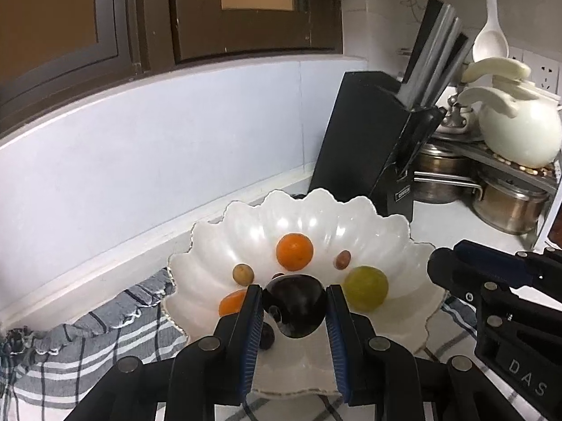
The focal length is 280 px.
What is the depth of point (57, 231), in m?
0.248
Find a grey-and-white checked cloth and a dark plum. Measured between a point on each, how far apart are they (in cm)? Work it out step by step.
Grey-and-white checked cloth: pixel (117, 347), depth ≈ 25.1 cm
Dark plum: pixel (297, 305), depth ≈ 10.9 cm
Difference in the image plane ≈ 23.8 cm
Depth difference = 25.1 − 10.9 = 14.2 cm
Distance = √(difference in the image plane² + depth difference²) = √(23.8² + 14.2²) = 27.7 cm
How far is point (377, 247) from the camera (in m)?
0.337
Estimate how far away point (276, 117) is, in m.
0.406
